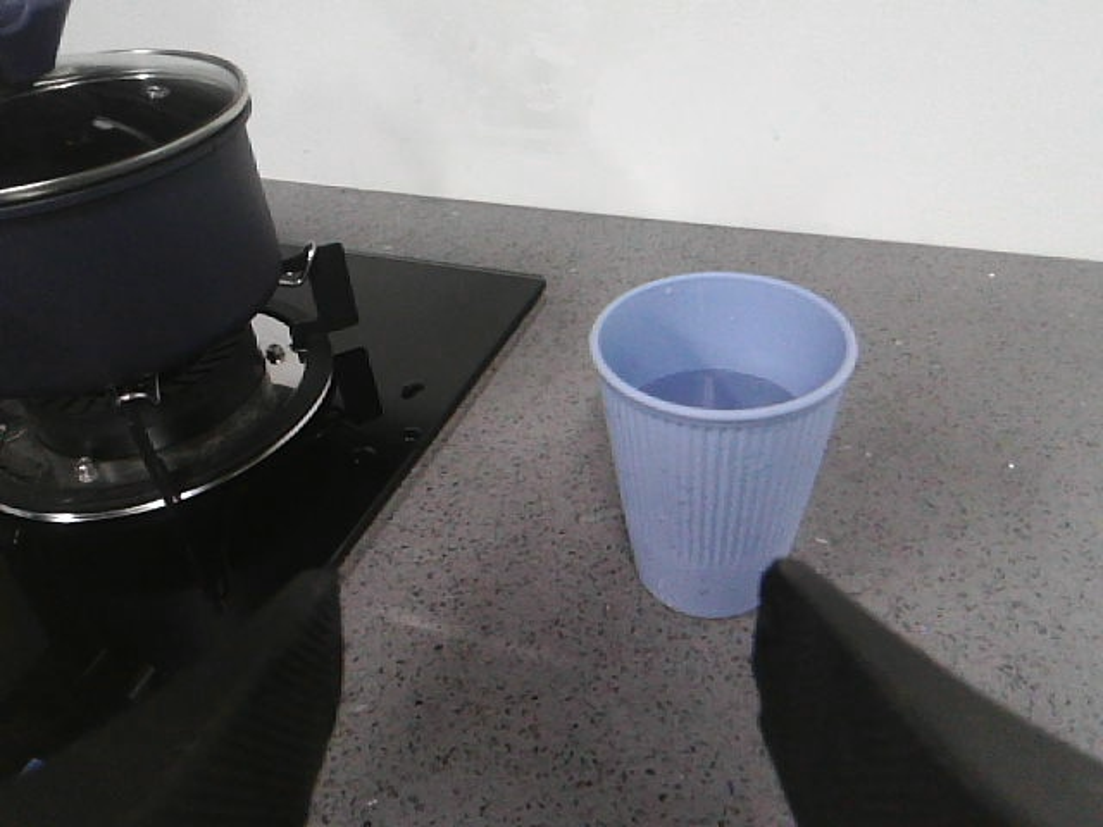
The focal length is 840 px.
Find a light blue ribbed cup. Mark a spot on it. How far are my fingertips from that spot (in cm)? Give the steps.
Where the fingertips would meet: pixel (562, 624), depth ≈ 11.7 cm
Light blue ribbed cup: pixel (724, 440), depth ≈ 24.4 cm
Ahead = object depth - fingertip depth = 24.4 - 11.7 = 12.7 cm
Right of the fingertips ≈ 4.8 cm
Down from the fingertips ≈ -1.9 cm
Total distance = √(ahead² + right² + down²) = √(12.7² + 4.8² + (-1.9)²) = 13.7 cm
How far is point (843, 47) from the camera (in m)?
0.479
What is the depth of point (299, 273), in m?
0.429
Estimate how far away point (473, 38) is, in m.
0.550
